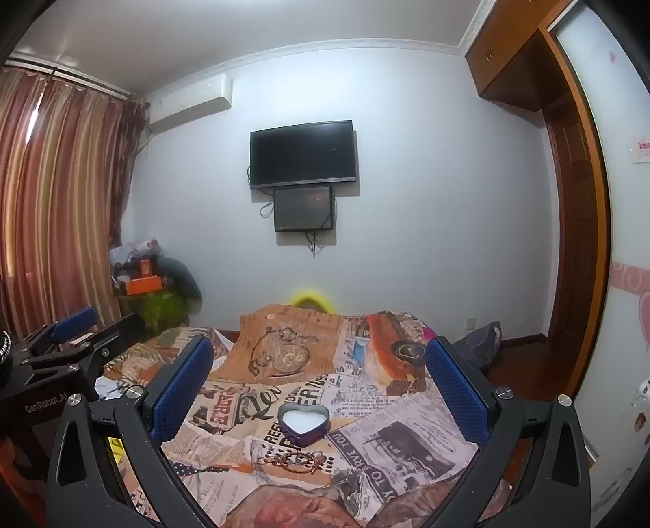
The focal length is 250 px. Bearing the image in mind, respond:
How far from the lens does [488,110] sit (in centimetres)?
133.0

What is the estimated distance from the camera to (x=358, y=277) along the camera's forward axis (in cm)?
169.1

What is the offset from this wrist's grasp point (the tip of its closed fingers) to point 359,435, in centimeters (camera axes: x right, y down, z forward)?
(7.9, 27.2, 25.5)

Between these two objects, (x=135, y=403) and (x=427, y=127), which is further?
(x=427, y=127)

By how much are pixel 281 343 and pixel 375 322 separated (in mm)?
405

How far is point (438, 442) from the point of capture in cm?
32.3

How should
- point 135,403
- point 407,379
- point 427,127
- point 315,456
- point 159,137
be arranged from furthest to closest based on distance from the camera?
point 159,137
point 427,127
point 407,379
point 315,456
point 135,403

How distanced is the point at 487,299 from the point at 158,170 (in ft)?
9.72

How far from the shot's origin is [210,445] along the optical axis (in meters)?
0.34

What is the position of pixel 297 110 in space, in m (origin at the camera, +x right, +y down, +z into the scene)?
(-0.142, -1.162, 1.581)

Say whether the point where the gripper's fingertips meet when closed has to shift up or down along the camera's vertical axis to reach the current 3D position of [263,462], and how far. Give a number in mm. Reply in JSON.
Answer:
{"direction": "down", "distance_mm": 281}

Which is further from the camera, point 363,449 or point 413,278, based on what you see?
point 413,278

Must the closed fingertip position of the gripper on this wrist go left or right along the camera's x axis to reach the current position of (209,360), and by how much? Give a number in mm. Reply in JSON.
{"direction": "left", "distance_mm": 54}

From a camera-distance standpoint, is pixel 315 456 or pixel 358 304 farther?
pixel 358 304

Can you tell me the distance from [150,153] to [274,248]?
1593 mm

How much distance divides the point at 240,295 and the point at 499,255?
1.99 metres

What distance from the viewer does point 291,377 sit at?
73.0cm

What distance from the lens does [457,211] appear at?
1514 mm

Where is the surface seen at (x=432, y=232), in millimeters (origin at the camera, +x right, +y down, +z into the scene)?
(784, -245, 1567)

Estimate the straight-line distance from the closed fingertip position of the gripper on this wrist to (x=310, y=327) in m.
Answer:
0.84

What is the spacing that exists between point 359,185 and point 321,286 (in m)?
0.73

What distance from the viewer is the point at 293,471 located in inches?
11.52

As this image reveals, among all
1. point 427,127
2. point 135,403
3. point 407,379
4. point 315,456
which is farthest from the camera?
point 427,127

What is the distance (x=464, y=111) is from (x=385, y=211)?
1069mm

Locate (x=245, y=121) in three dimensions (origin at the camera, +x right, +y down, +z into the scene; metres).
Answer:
(-0.546, -1.138, 1.649)

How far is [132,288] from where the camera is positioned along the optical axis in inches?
54.59

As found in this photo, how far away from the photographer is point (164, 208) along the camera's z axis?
1854 mm
